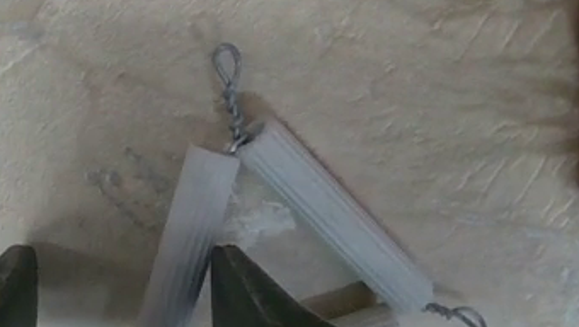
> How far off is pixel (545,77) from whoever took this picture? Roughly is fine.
17 centimeters
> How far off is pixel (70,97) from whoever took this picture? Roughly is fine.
14 centimeters
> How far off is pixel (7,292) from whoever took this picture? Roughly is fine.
11 centimeters
